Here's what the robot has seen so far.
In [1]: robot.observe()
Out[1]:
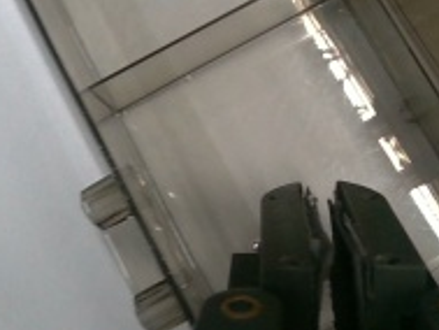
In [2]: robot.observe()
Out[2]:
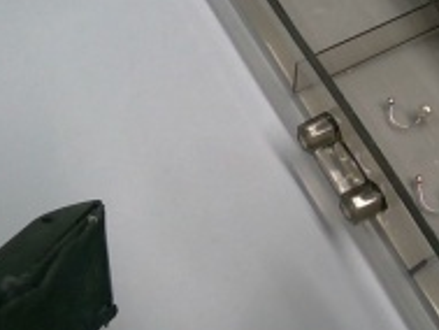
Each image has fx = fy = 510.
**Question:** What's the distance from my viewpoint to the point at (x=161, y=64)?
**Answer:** About 18.4 cm.

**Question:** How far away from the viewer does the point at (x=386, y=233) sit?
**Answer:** About 15.2 cm.

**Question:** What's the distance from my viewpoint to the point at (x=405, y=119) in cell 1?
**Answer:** About 12.2 cm.

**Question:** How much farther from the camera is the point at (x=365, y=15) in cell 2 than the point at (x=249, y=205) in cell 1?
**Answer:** 6.6 cm.

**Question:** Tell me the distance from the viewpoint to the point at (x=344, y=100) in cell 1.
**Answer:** About 12.5 cm.

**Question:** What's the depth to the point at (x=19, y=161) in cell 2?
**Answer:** About 17.1 cm.

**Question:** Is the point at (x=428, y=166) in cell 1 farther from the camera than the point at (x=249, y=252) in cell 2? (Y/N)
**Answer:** N.

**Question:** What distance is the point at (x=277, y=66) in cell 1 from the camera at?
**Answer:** About 12.8 cm.

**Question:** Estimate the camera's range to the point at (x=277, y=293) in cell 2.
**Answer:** About 14.8 cm.

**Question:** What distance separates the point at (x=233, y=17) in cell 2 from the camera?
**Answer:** About 19.2 cm.

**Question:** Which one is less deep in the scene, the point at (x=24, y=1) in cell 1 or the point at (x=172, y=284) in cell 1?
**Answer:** The point at (x=172, y=284) in cell 1.

